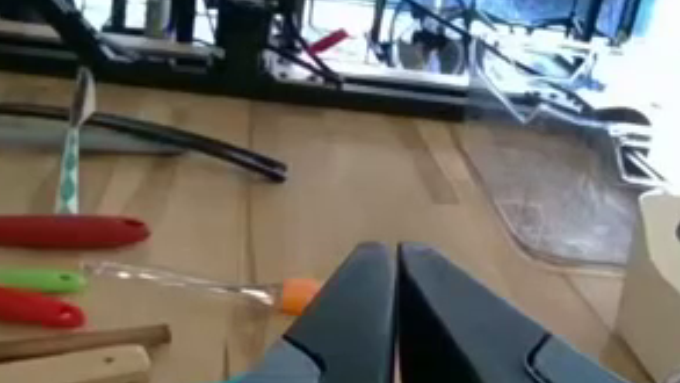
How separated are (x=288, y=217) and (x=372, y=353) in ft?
1.50

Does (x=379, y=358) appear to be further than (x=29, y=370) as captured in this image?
No

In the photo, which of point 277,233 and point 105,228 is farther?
point 277,233

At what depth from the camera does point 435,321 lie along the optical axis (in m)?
0.08

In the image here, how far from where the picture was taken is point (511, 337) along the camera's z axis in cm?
7.7

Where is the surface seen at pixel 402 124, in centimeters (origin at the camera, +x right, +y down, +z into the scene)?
(6.2, -6.8, 75.4)

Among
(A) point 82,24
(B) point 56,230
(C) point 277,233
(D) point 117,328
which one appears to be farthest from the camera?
(A) point 82,24

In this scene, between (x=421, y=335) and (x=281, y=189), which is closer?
(x=421, y=335)

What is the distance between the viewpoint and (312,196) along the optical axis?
563mm

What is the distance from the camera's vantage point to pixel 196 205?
20.53 inches

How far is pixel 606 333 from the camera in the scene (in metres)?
0.45

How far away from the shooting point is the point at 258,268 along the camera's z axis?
1.510 feet

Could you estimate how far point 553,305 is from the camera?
0.47 m

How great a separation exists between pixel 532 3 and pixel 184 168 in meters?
4.13

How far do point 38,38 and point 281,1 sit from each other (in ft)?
0.85

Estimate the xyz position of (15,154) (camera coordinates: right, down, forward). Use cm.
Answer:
(-23.7, -2.8, 55.0)

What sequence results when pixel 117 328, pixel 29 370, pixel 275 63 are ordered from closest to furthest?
pixel 29 370, pixel 117 328, pixel 275 63

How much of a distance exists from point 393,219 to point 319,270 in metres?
0.10

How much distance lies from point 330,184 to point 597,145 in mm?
255

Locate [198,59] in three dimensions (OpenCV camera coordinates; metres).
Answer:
(-0.146, -0.137, 0.775)

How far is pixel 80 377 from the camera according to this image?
1.140ft

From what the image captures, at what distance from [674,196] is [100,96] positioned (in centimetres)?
49.0

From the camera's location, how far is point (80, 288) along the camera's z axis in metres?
0.41
